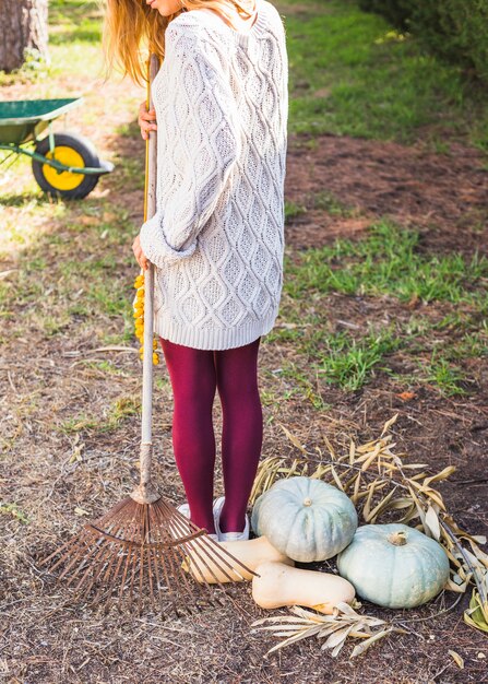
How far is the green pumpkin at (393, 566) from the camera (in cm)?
251.8
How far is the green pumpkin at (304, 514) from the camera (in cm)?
257.8
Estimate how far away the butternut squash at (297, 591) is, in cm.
253.1
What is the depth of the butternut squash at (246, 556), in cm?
263.1
